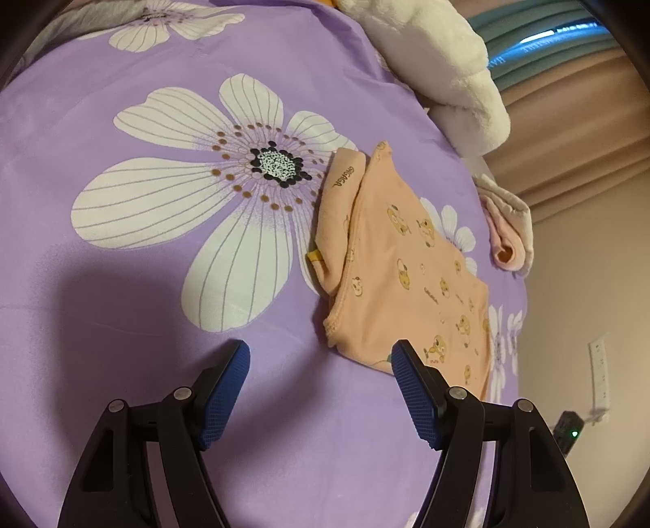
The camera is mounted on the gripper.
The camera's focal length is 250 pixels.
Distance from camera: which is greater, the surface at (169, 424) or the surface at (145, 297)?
surface at (145, 297)

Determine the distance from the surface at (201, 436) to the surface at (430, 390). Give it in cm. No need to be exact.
8

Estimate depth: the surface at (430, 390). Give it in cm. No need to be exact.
8

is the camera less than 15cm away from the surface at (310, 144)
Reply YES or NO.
NO

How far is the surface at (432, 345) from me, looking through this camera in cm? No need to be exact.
23

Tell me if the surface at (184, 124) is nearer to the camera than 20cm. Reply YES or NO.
YES

